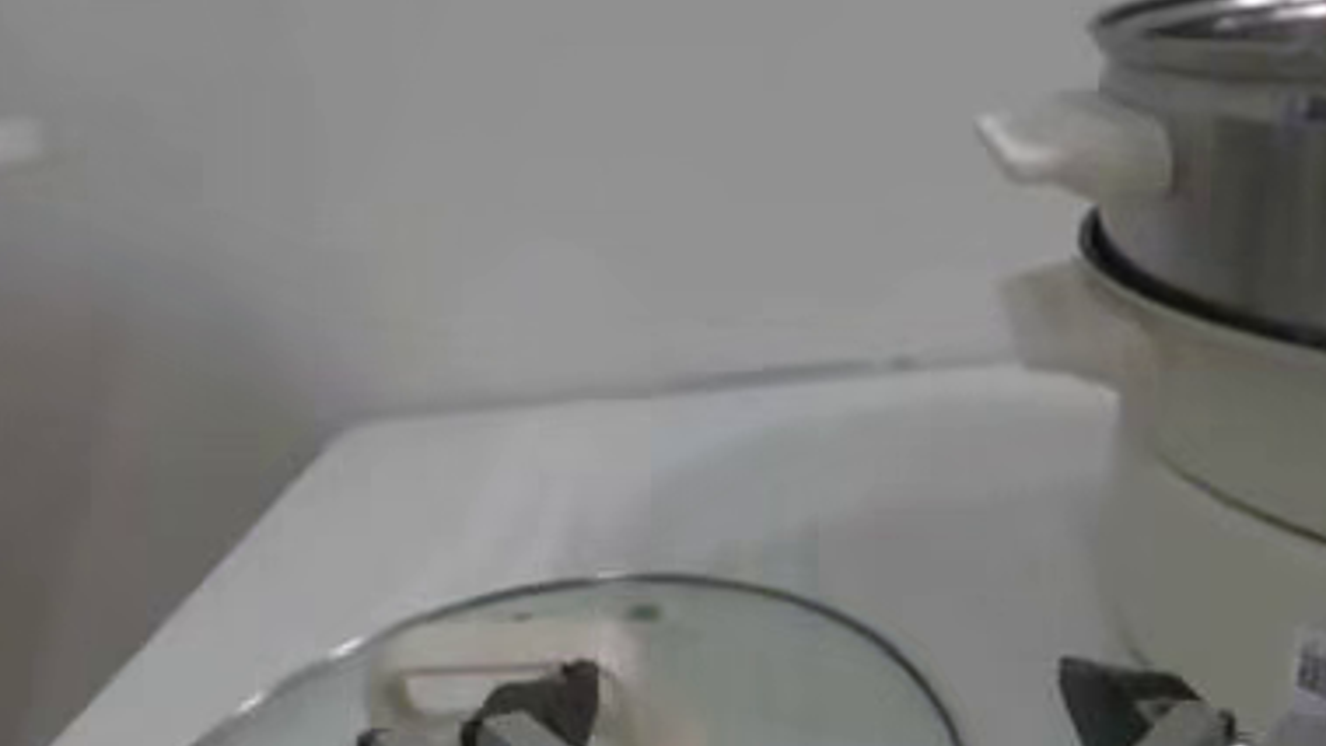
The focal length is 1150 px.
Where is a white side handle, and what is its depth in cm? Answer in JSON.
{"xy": [1086, 145], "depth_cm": 32.1}
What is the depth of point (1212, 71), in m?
0.29
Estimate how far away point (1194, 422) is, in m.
0.33
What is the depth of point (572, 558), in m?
0.54
